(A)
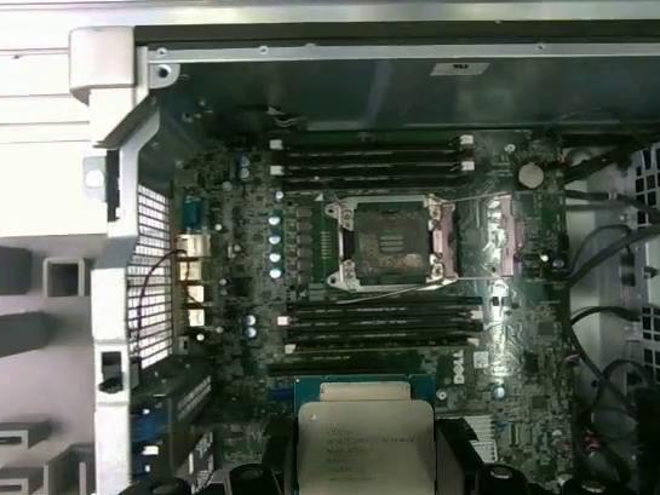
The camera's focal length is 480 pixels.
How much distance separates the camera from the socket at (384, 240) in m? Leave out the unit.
0.381
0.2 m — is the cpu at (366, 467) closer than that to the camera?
yes
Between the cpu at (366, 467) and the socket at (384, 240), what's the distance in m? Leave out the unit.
0.251
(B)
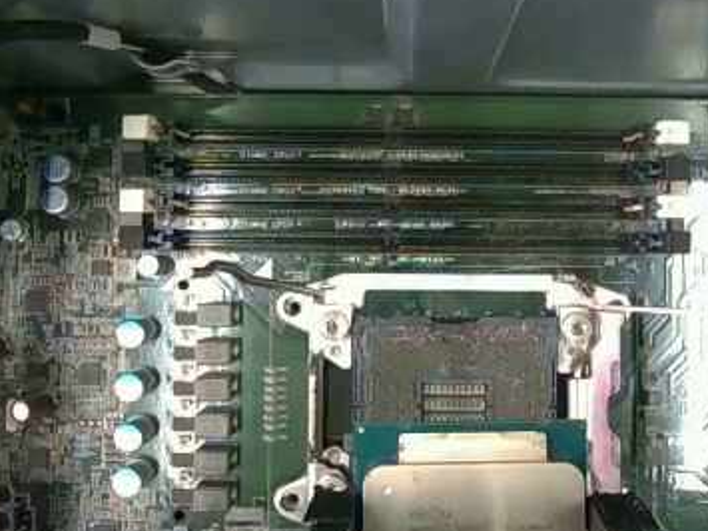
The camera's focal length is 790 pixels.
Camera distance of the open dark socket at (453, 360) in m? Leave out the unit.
0.230
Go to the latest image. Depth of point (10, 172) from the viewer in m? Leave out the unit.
0.243
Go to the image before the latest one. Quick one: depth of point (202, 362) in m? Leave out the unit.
0.363
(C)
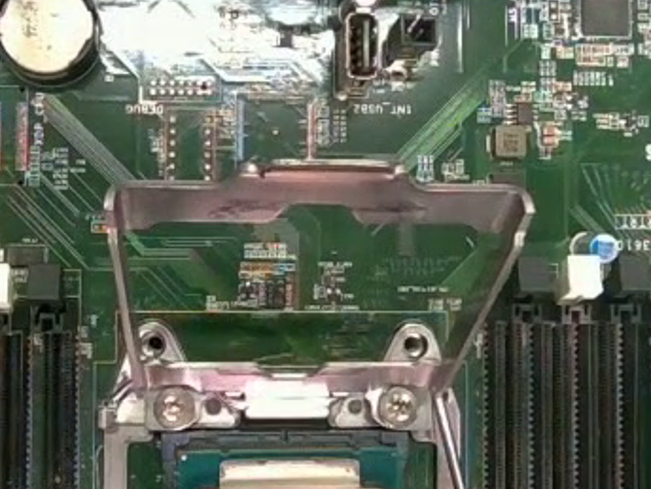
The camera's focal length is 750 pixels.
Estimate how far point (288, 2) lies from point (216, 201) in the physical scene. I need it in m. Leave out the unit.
0.047
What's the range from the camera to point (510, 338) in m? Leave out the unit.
0.166
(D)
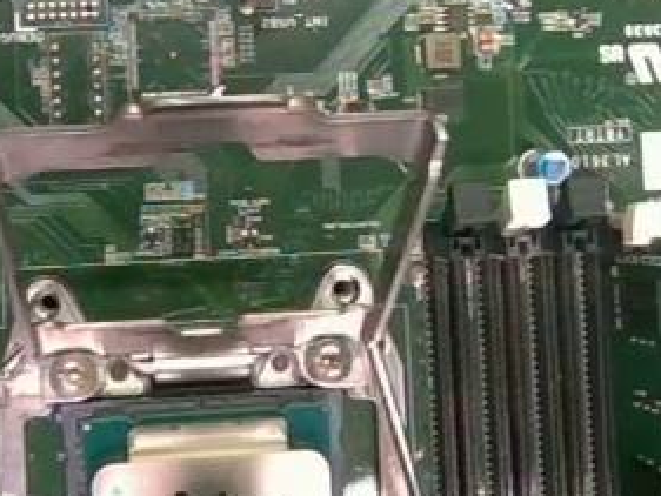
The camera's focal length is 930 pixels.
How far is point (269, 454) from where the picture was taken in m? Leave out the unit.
0.170
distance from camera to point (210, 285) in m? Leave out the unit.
0.176
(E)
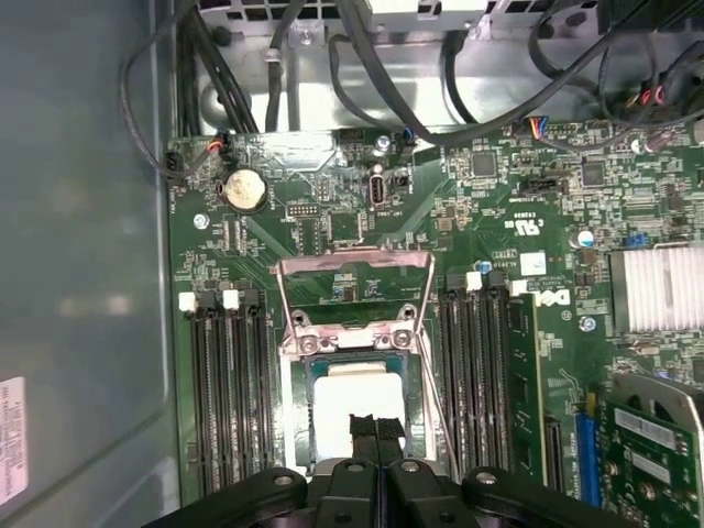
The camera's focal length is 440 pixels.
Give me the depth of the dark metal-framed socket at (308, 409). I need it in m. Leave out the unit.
0.219
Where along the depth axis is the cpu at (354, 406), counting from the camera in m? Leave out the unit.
0.210
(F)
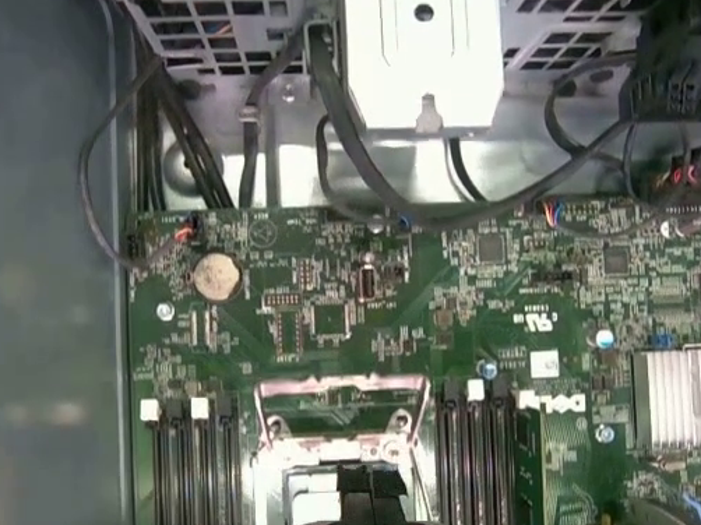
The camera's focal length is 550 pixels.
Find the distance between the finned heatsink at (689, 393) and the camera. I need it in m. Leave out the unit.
0.246
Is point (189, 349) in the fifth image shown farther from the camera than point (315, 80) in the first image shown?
no
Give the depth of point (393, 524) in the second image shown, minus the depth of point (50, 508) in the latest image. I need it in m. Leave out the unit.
-0.022
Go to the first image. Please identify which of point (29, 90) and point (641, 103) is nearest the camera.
point (641, 103)
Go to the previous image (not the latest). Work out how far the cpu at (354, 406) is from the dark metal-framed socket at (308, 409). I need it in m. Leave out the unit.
0.025
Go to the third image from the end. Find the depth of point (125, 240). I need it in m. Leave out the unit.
0.173
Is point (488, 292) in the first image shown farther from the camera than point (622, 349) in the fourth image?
yes
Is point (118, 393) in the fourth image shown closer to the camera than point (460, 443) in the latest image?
yes
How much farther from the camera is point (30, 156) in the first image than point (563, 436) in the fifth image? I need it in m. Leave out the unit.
0.180
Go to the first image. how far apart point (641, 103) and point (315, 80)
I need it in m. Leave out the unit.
0.241
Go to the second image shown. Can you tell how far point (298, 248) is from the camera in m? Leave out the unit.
0.236
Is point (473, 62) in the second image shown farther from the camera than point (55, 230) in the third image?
yes
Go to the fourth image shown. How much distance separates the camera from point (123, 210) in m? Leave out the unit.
0.173
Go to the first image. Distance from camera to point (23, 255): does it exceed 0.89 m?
no
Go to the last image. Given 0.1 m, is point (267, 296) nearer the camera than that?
no
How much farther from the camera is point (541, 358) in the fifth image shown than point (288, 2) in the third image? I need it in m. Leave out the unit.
0.060
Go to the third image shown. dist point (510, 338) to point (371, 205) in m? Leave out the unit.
0.041
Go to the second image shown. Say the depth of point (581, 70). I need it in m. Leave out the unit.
0.209
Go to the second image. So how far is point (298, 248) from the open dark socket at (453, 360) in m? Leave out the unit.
0.056
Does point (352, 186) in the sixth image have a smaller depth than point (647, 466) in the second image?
no
